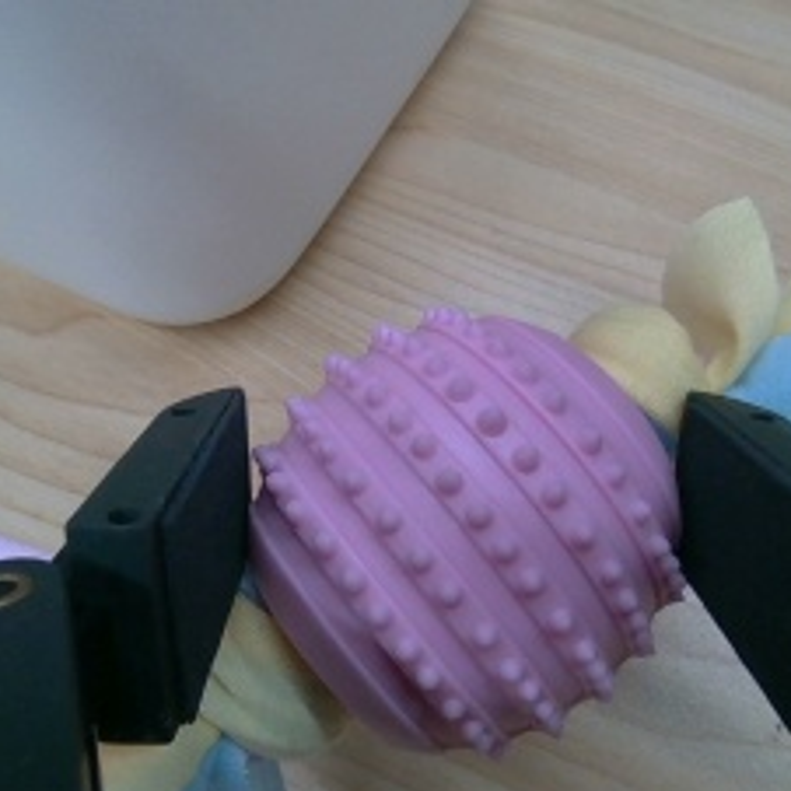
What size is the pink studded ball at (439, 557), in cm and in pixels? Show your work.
True span ≈ 4.8 cm
Edge pixels: (322, 674), (612, 385)
Span in the image = √((612 − 322)² + (674 − 385)²) = 409 px
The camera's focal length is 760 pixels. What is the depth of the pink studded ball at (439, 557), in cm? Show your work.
Distance = focal length × true span ÷ span in the image = 760 × 4.8 ÷ 409 = 8.9 cm
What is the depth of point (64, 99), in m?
0.117
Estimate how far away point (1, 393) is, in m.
0.196
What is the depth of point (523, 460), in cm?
8.2
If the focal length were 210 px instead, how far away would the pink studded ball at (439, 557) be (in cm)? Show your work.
Distance = focal length × true span ÷ span in the image = 210 × 4.8 ÷ 409 = 2.5 cm
